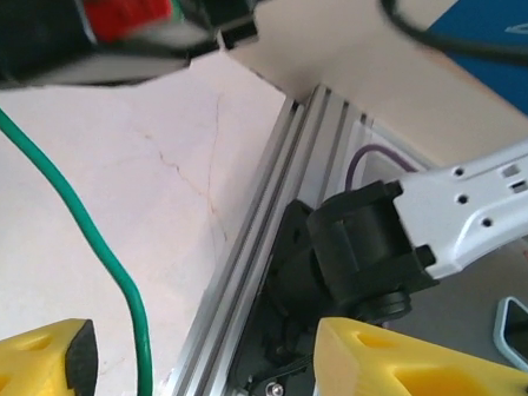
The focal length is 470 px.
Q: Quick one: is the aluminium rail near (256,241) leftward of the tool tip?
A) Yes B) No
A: B
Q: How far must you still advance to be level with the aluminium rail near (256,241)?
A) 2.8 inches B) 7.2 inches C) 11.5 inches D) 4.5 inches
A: C
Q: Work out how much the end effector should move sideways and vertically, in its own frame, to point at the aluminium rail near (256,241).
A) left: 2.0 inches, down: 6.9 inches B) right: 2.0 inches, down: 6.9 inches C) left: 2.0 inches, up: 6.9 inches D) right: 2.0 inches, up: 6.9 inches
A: B
